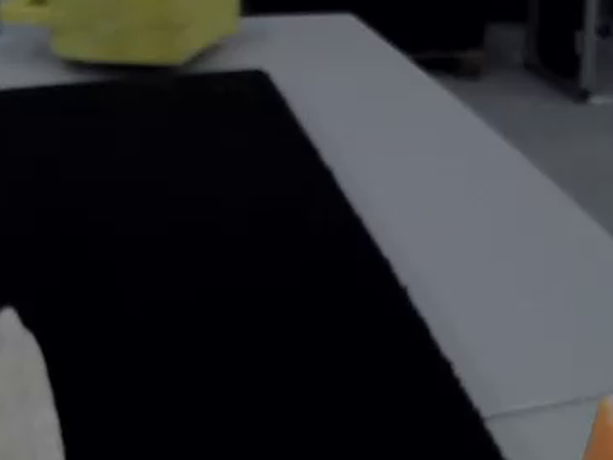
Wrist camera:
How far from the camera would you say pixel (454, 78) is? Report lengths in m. 3.511
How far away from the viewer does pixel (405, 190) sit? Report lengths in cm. 69.0
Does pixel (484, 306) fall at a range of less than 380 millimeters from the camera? no
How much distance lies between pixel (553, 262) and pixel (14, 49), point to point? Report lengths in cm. 68.0
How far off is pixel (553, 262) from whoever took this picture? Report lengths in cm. 59.8
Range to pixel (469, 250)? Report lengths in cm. 60.7
